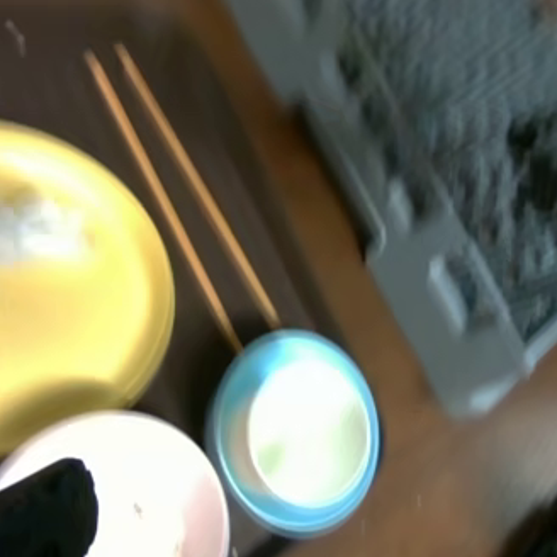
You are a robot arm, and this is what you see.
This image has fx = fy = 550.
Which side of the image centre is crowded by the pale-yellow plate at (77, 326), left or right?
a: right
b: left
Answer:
b
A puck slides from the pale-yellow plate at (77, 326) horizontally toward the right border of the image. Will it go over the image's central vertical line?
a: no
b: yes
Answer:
b
